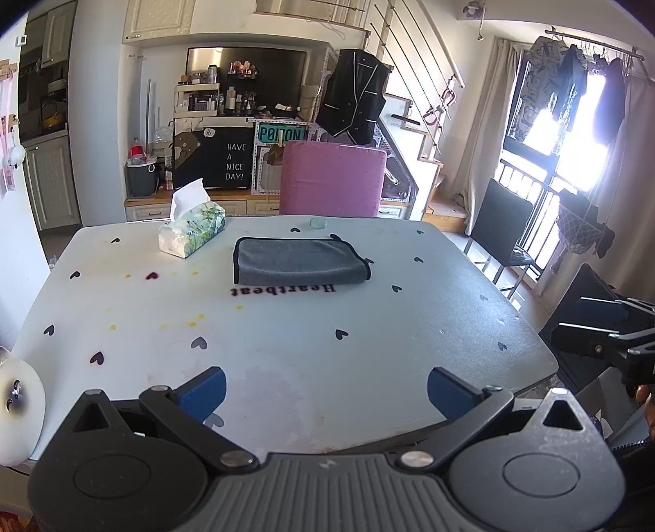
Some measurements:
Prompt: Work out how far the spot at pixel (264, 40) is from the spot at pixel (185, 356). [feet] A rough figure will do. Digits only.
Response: 7

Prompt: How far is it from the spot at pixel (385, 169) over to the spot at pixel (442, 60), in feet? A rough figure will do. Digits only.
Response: 4

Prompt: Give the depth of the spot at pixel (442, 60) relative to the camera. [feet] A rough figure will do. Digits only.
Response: 6

